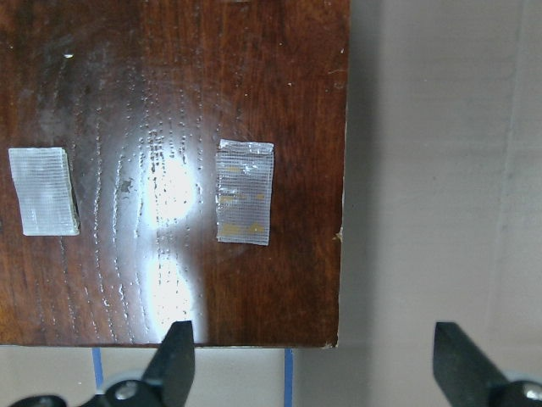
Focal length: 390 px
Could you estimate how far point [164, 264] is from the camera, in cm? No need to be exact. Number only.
24
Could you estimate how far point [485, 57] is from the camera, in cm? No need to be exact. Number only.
42
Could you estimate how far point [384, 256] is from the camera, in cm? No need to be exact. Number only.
46
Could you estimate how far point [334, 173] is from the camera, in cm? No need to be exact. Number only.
23
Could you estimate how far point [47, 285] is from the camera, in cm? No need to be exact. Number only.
24
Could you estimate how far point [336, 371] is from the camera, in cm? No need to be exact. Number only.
49
